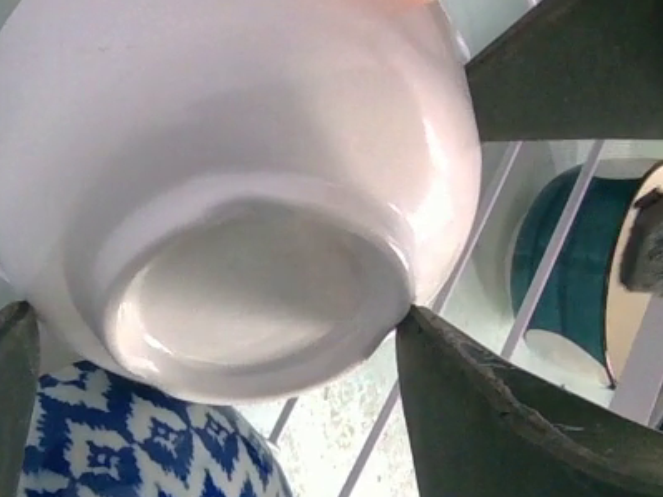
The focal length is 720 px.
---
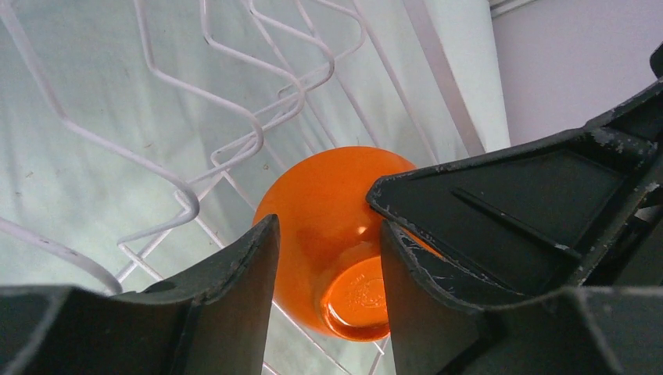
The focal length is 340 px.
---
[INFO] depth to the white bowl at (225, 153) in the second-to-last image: 11.2 cm
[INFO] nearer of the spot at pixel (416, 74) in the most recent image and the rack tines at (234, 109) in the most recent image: The rack tines at (234, 109) in the most recent image
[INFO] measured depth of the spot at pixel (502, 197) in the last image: 12.3 cm
